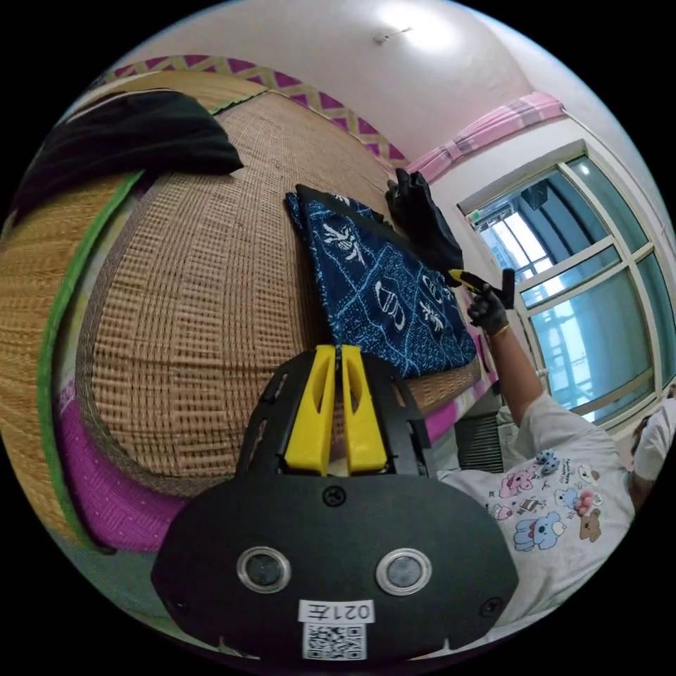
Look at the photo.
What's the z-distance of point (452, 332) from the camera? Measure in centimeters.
Approximately 48.9 cm.
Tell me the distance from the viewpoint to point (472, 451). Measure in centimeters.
I'd say 107.6 cm.
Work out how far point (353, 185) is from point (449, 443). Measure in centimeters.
Close to 95.0 cm.
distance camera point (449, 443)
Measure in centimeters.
Around 63.8 cm.
